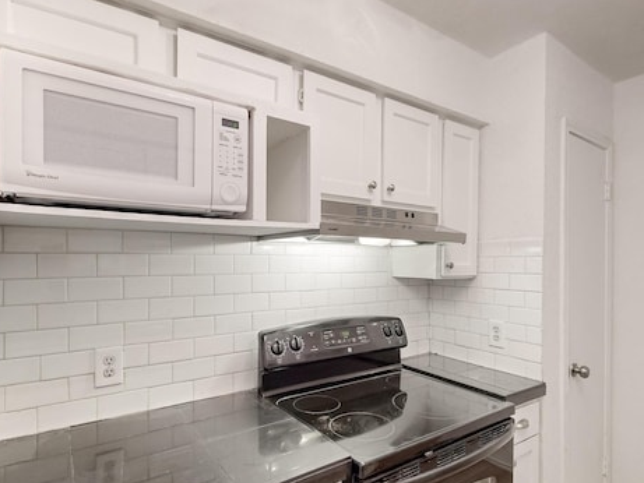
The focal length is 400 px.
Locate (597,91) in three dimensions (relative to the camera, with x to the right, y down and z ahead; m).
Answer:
(1.47, -0.79, 2.14)

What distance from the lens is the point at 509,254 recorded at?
187 cm

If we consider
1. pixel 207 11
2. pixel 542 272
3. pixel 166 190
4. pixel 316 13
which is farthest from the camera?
pixel 542 272

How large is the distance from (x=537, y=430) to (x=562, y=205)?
102 centimetres

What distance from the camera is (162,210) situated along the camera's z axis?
100 centimetres

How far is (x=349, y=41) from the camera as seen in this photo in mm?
1547

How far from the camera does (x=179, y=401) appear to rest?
4.54 ft

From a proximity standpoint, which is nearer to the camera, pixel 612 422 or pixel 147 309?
pixel 147 309

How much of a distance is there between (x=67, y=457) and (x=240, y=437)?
0.44m

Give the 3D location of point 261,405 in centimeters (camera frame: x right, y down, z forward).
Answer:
(-21, 59, 140)

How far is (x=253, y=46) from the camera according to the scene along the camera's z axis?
136cm

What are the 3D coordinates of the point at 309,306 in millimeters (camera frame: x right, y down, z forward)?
(-53, 287, 1735)

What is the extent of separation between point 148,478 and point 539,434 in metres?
1.60

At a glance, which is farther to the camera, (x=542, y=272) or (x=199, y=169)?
(x=542, y=272)

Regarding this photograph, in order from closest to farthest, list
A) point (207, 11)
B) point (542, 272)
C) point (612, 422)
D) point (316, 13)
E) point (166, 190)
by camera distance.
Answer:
point (166, 190) → point (207, 11) → point (316, 13) → point (542, 272) → point (612, 422)

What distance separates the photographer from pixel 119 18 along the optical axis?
1.12 metres

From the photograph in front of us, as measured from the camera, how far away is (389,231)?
4.46ft

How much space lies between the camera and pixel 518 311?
1806 mm

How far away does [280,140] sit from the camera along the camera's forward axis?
4.58ft

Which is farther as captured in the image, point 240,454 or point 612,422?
point 612,422

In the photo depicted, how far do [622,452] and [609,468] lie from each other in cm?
11

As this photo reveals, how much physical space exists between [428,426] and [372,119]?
1.16m

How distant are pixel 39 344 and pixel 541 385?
6.09ft
